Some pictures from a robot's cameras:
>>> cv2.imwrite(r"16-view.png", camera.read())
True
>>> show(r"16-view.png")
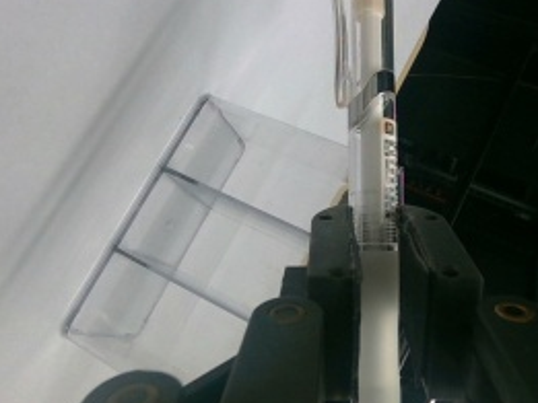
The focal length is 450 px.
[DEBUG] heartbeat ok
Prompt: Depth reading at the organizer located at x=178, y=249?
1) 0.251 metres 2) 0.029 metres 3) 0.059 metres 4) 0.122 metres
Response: 1)

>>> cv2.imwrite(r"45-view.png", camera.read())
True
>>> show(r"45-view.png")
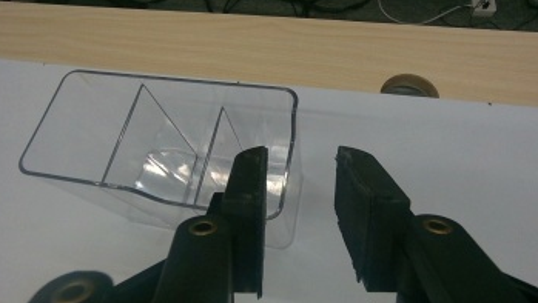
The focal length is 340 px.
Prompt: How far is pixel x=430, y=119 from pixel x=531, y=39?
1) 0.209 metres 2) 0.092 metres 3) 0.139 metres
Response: 3)

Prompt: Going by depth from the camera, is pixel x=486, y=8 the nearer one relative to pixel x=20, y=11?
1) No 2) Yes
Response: 1)

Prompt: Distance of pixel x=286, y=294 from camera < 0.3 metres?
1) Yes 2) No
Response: 1)

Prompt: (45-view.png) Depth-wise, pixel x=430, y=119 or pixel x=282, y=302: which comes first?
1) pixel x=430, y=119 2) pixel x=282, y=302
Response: 2)

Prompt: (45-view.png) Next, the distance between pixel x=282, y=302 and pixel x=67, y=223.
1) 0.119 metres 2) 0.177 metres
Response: 2)

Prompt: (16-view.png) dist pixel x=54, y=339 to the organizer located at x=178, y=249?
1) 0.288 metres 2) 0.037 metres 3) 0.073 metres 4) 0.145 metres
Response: 3)

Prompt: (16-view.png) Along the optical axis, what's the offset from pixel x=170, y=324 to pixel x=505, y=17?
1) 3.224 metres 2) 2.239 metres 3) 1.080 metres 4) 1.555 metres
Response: 4)

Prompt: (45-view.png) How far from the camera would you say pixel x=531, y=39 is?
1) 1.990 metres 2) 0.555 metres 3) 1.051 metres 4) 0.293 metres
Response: 4)

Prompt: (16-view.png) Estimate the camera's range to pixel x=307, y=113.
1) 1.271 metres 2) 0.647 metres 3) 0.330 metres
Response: 3)

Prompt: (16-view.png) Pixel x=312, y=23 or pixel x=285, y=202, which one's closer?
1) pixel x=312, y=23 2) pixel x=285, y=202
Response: 2)

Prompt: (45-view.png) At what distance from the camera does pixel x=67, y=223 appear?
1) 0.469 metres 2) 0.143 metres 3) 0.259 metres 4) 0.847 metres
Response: 3)

